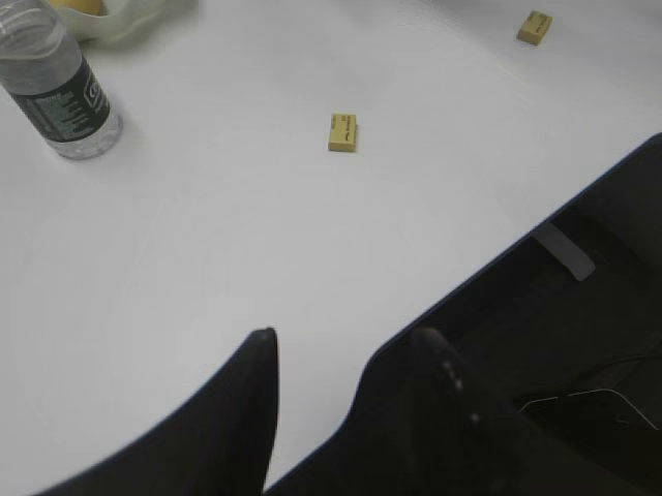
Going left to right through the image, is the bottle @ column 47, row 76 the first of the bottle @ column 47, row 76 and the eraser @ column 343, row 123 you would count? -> Yes.
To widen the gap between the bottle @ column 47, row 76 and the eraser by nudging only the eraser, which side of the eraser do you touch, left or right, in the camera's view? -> Left.
